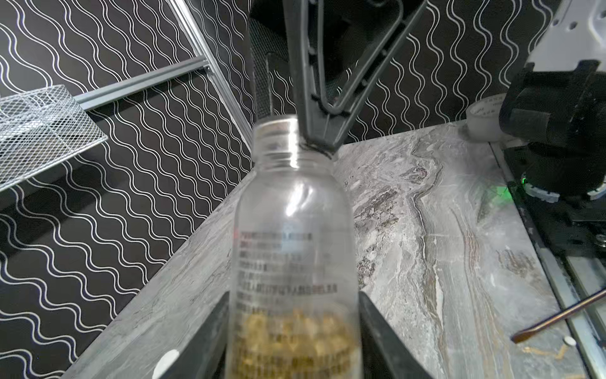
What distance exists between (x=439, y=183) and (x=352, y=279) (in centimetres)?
37.9

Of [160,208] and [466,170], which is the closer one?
[466,170]

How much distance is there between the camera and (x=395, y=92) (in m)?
0.566

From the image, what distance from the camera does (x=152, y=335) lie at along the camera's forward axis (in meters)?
0.383

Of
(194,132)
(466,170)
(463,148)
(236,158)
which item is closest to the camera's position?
(466,170)

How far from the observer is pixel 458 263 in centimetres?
26.2

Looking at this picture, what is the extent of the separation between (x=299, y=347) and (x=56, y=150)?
0.530 m

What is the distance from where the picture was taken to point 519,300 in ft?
0.697

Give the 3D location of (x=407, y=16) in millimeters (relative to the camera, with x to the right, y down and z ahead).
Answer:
(49, -67, 93)

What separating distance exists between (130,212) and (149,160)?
0.461ft

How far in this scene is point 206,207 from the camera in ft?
2.349

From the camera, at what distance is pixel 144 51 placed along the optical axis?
0.622 m

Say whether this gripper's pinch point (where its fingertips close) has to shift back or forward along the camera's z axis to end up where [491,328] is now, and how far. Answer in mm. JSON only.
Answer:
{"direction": "forward", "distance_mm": 111}

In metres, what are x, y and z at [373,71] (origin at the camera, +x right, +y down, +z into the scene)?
(0.034, -0.044, 0.093)

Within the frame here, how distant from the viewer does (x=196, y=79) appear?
745mm

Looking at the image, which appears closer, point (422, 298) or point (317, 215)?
point (317, 215)

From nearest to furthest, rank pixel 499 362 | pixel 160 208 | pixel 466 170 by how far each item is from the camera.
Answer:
pixel 499 362 → pixel 466 170 → pixel 160 208

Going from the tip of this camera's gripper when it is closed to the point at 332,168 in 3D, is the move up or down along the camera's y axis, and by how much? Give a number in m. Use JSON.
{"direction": "up", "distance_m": 0.054}

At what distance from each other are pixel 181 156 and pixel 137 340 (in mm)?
452

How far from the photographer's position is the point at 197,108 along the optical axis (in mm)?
736

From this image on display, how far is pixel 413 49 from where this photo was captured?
496 mm

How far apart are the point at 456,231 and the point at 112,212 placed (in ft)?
2.357

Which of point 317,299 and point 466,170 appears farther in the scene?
point 466,170

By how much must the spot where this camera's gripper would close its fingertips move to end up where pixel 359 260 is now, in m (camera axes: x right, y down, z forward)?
(0.096, 0.067, 0.231)

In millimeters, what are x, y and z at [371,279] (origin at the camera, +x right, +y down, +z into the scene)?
(102, 131, 294)

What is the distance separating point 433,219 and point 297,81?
33.5 centimetres

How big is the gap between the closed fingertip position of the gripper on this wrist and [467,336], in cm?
22.4
